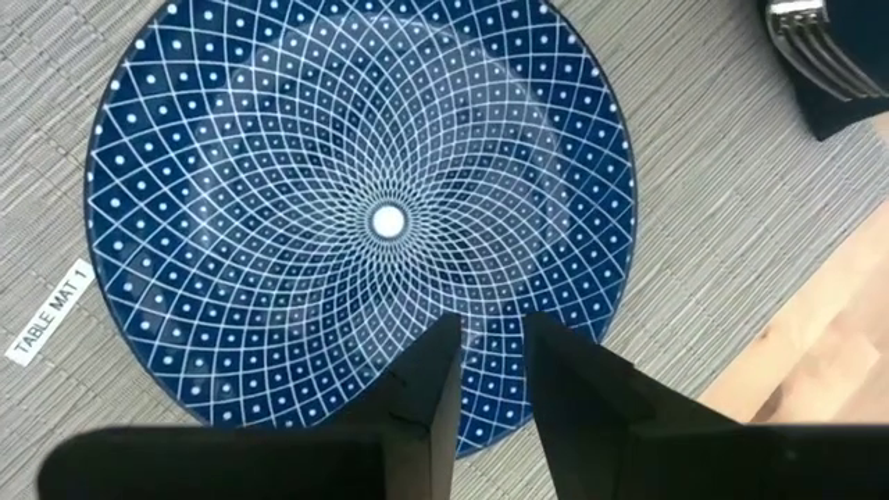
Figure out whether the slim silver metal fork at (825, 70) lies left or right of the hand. right
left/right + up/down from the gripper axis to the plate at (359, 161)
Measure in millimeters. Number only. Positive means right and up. [-47, 25]
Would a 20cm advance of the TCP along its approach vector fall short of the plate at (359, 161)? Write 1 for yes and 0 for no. 0
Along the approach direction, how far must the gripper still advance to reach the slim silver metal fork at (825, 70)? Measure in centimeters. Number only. 13.8
